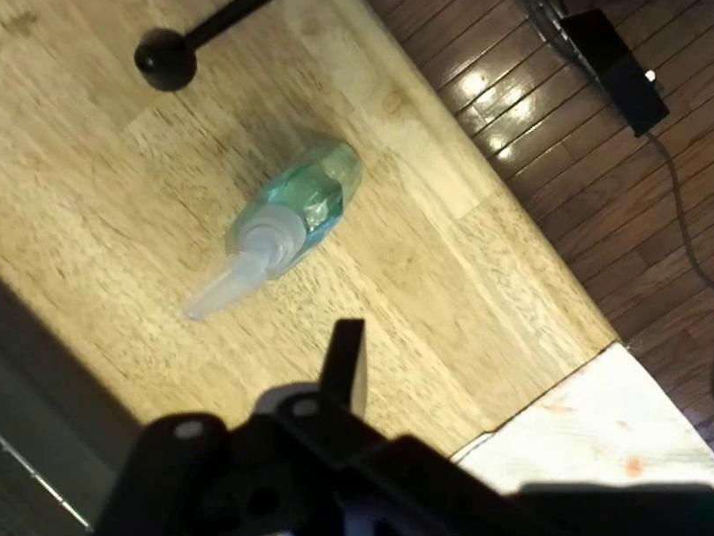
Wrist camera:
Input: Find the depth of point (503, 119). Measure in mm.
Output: Approx. 1288 millimetres
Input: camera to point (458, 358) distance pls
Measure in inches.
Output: Approx. 18.1 inches
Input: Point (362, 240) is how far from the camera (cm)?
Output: Approx. 44.1 centimetres
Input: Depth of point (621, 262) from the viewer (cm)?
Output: Approx. 135.0 centimetres
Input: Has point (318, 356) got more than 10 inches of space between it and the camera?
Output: Yes
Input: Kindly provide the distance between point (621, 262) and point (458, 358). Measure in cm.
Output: Approx. 102.3 centimetres
